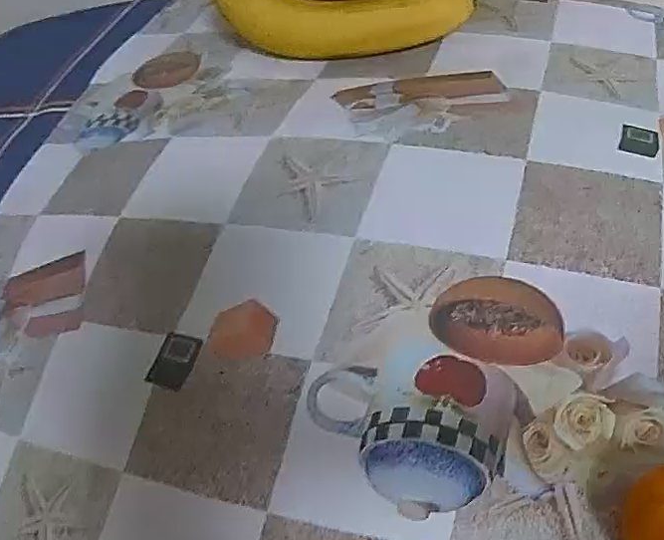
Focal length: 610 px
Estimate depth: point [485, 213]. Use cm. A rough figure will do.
27

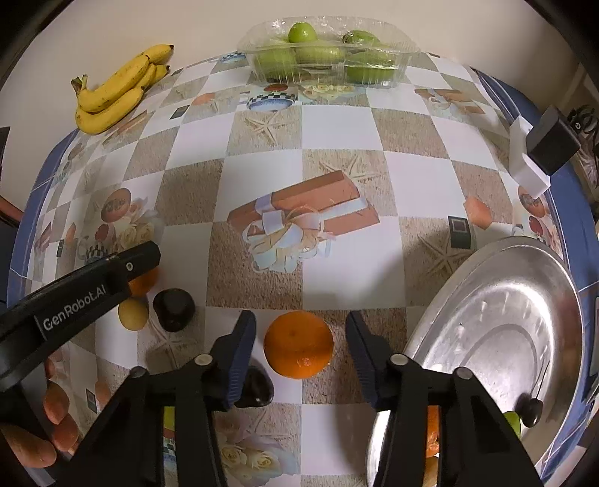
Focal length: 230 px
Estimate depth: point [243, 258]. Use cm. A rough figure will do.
15

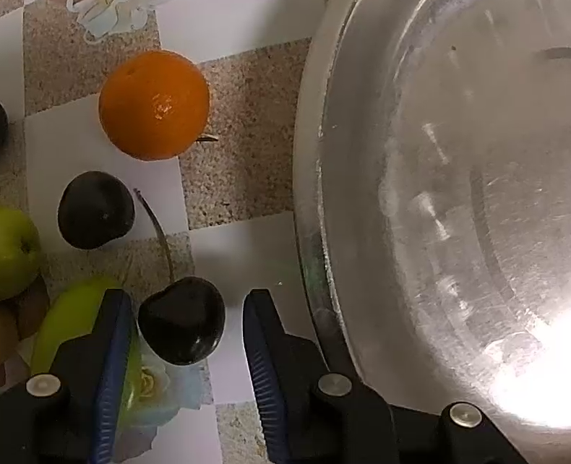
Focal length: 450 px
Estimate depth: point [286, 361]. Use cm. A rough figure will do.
9

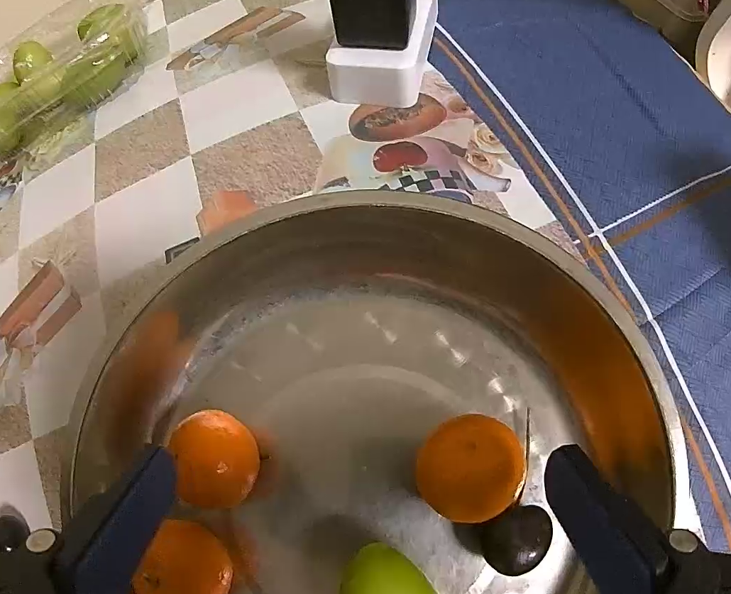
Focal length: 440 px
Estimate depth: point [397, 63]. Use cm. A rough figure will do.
20

